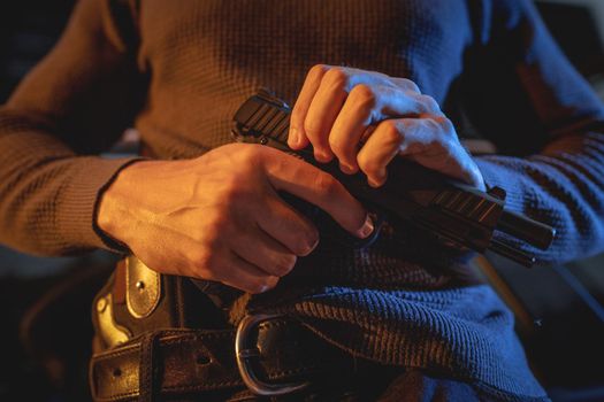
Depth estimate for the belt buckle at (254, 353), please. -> About 328 millimeters.
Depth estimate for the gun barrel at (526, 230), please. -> About 280 millimeters.
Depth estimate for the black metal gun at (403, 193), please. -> About 310 millimeters.
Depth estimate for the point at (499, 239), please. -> About 298 millimeters.
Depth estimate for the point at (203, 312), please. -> About 361 millimeters.
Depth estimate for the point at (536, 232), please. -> About 276 millimeters.
